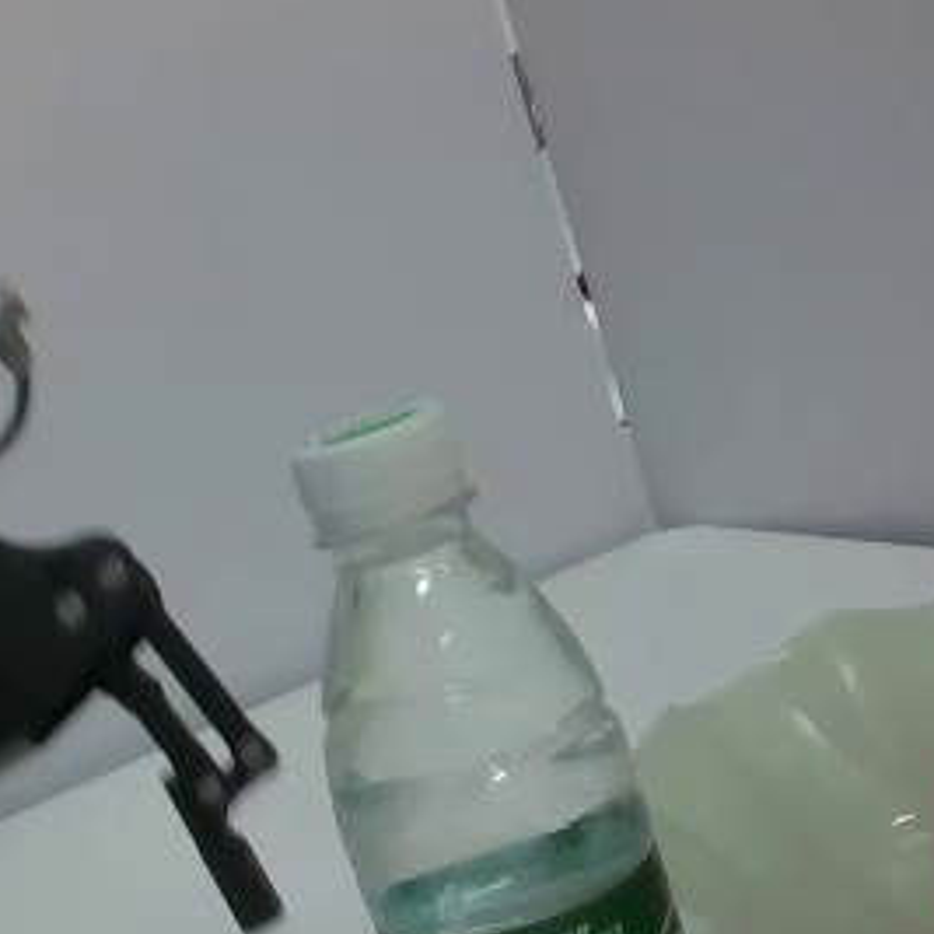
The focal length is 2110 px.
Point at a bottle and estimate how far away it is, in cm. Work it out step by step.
Position in the image: (494, 830)
Endpoints: (362, 891), (647, 806)
Apparent size = √((647 - 362)² + (891 - 806)²) = 297 px
Real size ≈ 5.8 cm
Depth = focal length · real size / apparent size = 2110 · 5.8 / 297 = 41.2 cm
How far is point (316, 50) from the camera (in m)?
0.899
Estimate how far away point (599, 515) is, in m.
0.994
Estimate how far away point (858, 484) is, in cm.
86.8
